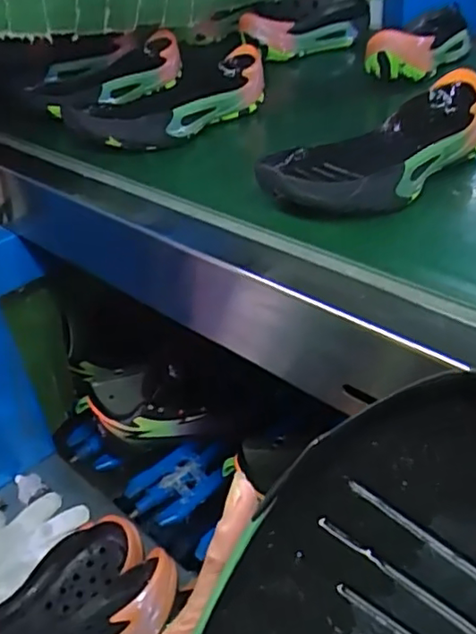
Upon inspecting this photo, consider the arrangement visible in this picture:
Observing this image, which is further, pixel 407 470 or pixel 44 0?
pixel 44 0

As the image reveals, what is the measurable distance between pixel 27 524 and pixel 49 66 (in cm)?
58.0

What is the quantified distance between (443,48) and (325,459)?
0.68 metres

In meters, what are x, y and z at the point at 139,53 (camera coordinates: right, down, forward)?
(-0.132, -0.354, 0.833)

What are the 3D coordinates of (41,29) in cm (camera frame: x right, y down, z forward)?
(-20.7, -30.2, 65.8)

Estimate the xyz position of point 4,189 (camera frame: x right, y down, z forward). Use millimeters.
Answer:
(-244, -133, 645)

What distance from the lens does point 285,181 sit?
0.43m

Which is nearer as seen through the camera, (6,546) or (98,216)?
(98,216)

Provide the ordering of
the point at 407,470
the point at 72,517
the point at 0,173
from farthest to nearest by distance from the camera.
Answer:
the point at 72,517
the point at 0,173
the point at 407,470

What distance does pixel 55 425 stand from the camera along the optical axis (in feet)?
2.76

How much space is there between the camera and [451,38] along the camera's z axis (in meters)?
0.77

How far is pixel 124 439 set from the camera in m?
0.80

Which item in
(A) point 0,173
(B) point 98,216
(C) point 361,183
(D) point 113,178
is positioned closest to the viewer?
(C) point 361,183

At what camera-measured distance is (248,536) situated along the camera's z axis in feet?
0.71

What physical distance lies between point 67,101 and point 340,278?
1.451 ft

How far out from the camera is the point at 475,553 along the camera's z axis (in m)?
0.19

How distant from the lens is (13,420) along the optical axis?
0.75 metres

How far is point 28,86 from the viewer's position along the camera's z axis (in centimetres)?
72.6

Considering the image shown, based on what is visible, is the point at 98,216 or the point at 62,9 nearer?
the point at 98,216

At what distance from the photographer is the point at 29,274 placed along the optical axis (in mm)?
692

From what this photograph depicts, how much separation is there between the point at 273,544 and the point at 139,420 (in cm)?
58.6

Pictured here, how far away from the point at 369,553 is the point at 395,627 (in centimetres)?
2.5

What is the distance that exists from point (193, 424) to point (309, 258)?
43.2cm
